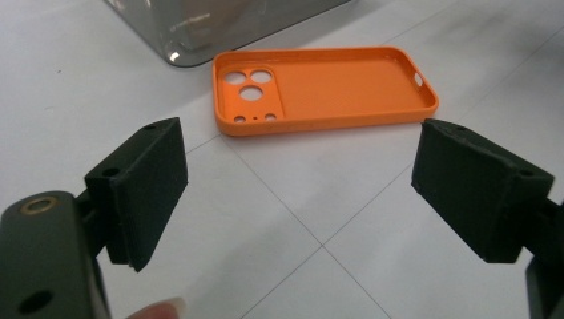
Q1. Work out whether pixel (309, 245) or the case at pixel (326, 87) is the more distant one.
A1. the case at pixel (326, 87)

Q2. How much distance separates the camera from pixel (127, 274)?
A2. about 12.9 centimeters

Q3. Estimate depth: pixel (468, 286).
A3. about 13.5 centimeters

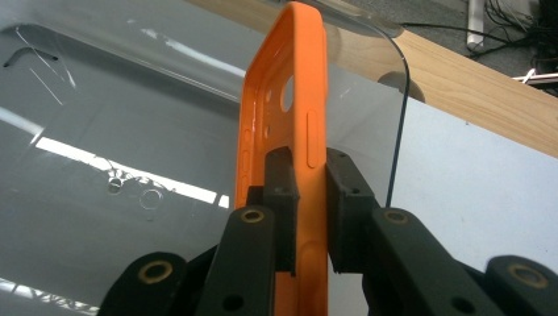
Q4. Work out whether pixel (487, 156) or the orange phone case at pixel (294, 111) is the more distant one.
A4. pixel (487, 156)

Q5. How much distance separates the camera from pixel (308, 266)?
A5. about 8.5 centimeters

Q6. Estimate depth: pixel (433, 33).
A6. about 127.3 centimeters

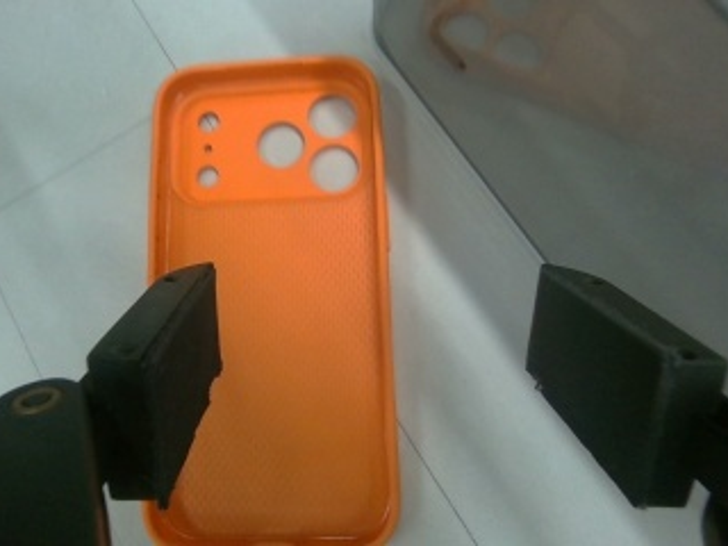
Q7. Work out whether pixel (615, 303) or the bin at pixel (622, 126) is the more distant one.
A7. the bin at pixel (622, 126)

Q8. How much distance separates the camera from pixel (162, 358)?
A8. about 6.9 centimeters

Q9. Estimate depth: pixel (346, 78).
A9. about 16.7 centimeters

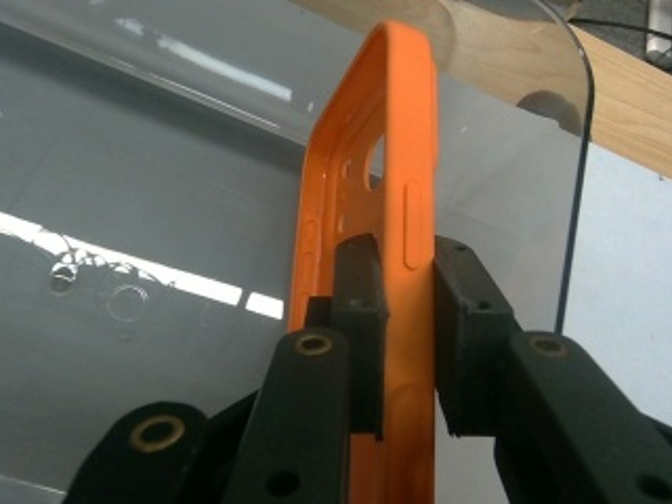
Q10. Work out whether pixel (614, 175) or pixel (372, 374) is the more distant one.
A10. pixel (614, 175)

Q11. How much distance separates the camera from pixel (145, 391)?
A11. about 15.0 centimeters

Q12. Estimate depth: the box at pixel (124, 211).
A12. about 16.5 centimeters

